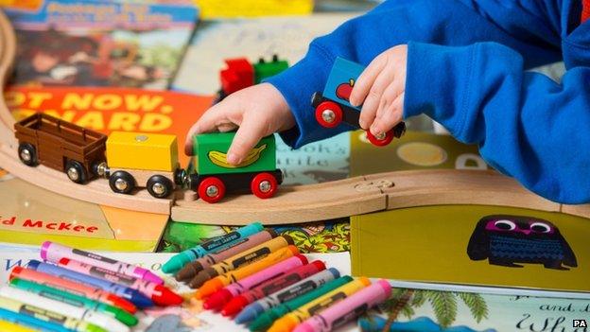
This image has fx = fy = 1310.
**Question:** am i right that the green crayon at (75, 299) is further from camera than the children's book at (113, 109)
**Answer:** no

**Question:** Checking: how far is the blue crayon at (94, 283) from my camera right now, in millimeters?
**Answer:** 879 mm

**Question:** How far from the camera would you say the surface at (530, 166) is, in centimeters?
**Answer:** 95.2 cm

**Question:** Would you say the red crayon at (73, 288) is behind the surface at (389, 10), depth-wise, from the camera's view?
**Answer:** no

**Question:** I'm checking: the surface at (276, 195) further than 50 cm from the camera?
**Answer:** yes

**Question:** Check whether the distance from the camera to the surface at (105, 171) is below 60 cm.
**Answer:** no

